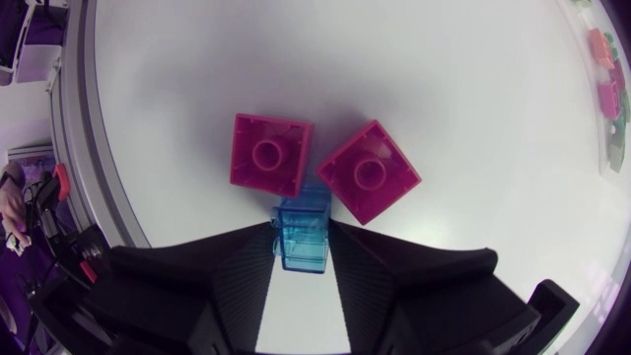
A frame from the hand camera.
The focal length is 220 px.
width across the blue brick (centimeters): 2.2
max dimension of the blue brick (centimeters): 4.0
